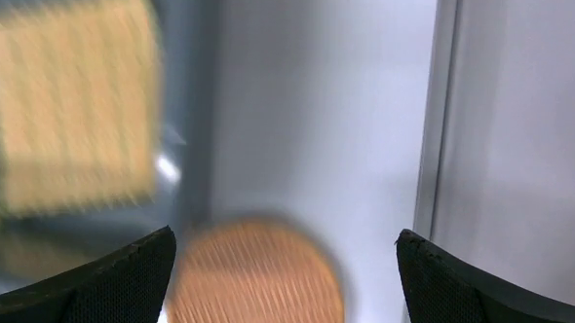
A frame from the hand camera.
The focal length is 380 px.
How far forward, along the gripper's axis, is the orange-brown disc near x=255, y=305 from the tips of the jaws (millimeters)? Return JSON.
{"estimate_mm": 72}
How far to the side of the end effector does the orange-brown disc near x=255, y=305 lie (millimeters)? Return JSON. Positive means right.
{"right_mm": -39}
